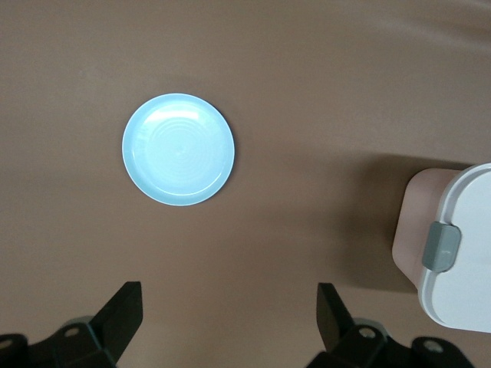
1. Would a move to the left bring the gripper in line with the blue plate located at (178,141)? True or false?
true
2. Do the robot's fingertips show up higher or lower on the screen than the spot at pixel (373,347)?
higher
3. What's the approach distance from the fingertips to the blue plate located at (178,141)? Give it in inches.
13.7
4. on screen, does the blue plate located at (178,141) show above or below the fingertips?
above
